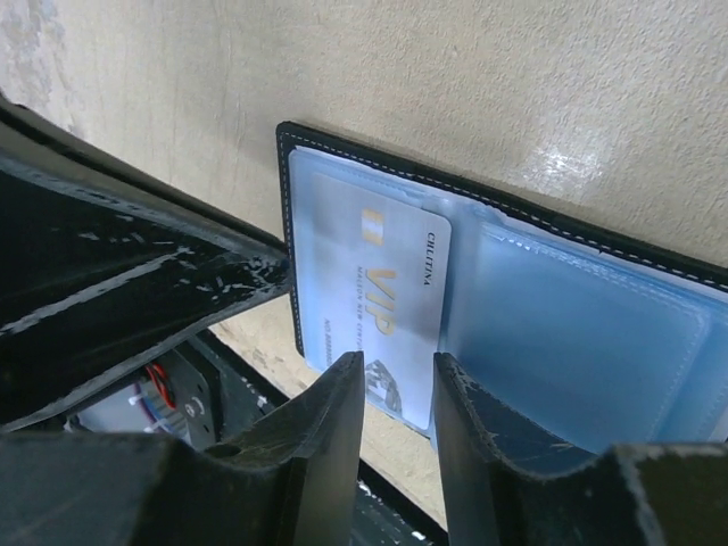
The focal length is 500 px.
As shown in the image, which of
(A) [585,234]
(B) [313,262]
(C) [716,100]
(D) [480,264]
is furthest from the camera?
(B) [313,262]

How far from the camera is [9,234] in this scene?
4.35 inches

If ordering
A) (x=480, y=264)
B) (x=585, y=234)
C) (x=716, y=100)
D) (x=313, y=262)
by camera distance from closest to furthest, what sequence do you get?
(x=716, y=100) < (x=585, y=234) < (x=480, y=264) < (x=313, y=262)

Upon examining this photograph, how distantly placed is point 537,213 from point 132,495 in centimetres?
10.6

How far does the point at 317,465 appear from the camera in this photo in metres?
0.066

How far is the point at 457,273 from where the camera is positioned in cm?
13.7

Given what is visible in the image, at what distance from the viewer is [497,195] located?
12.4 centimetres

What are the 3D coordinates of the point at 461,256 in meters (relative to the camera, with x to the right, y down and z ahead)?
(0.027, -0.004, 0.133)

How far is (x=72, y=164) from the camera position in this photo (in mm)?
113

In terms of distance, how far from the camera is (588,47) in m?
0.098

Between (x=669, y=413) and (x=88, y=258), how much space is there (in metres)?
0.140

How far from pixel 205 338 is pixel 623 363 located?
0.255m

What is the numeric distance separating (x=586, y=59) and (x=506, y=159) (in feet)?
0.095

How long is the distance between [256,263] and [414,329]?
0.177 ft

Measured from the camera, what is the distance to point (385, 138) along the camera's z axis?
14.6 centimetres

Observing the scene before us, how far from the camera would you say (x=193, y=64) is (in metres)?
0.199

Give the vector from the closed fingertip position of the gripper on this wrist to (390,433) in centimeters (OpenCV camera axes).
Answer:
(0.2, 4.0, 6.0)

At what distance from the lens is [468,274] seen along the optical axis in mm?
134

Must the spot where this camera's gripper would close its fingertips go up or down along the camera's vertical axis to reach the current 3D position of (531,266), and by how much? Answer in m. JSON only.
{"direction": "up", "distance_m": 0.030}

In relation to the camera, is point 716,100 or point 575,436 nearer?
point 716,100

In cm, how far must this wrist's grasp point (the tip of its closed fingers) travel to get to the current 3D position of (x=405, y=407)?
4.0

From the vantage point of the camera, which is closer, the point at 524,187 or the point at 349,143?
the point at 524,187

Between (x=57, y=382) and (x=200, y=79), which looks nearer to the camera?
(x=57, y=382)

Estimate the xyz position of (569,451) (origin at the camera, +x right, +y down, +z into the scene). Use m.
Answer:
(0.029, 0.025, 0.068)

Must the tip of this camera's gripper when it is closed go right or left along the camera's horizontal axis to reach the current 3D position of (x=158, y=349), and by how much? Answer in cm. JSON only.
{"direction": "left", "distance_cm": 6.4}

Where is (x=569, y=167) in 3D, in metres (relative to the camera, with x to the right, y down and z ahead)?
(0.047, -0.024, 0.110)
